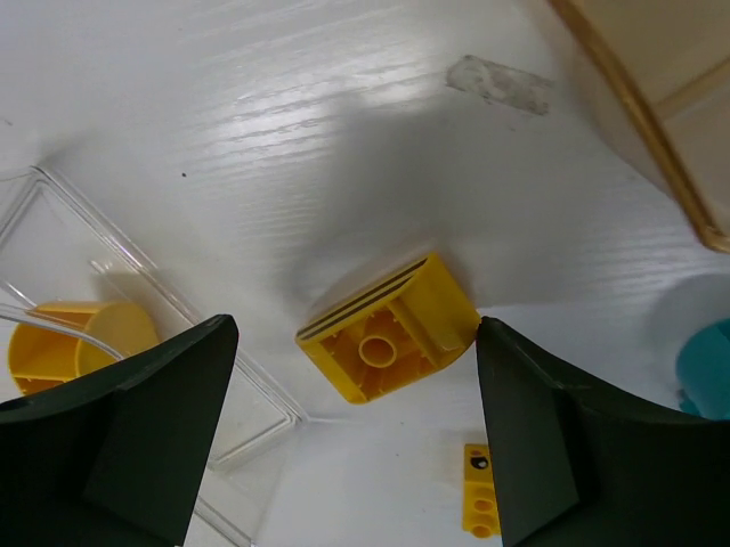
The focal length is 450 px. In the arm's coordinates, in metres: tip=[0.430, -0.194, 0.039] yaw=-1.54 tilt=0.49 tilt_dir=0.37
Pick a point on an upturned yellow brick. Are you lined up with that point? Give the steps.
Upturned yellow brick: at (388, 331)
Where the gripper would land: (350, 318)
Offset right in the picture ~ 0.013 m
Offset up in the picture ~ 0.000 m
Picture right, in the arm's axes = (cos(yaw), sin(yaw)) = (cos(-1.54), sin(-1.54)) = (0.031, -1.000)
Picture up, in the arm's axes = (-sin(yaw), cos(yaw)) = (1.000, 0.031)
Move = offset right * picture right + offset up * picture up = 0.013 * (0.031, -1.000) + 0.000 * (1.000, 0.031) = (0.000, -0.013) m
Target = tip + move = (0.430, -0.194) + (0.000, -0.013) = (0.430, -0.207) m
Distance to move = sqrt(0.000**2 + (-0.013)**2) = 0.013 m
Lined up (within 0.02 m)? 0.013 < 0.02, so yes
